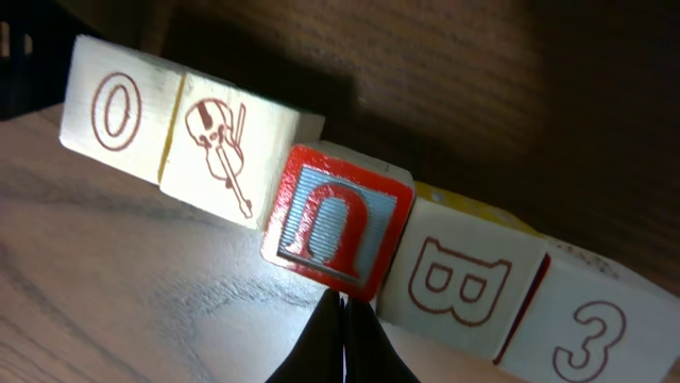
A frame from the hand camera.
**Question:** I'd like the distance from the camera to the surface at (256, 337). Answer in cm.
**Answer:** 12.2 cm

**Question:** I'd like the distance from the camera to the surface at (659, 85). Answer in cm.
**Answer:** 8.9 cm

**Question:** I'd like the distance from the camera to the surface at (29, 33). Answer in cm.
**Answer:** 8.3 cm

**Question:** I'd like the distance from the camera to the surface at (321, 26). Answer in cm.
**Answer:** 10.1 cm

